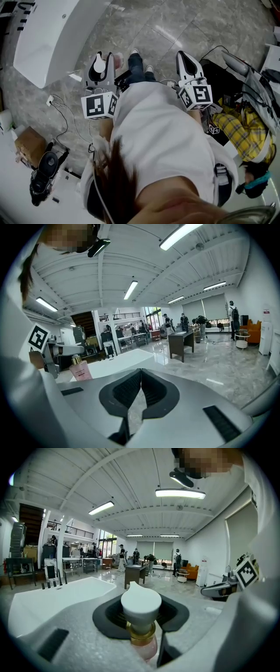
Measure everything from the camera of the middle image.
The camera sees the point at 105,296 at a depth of 258cm.
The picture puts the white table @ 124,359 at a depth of 125cm.
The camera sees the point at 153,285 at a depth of 223cm.
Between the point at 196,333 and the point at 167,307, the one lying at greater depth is the point at 167,307.
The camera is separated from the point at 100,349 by 336cm.
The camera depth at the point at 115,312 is 540cm.
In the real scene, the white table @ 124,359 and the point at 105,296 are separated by 302cm, point to point.
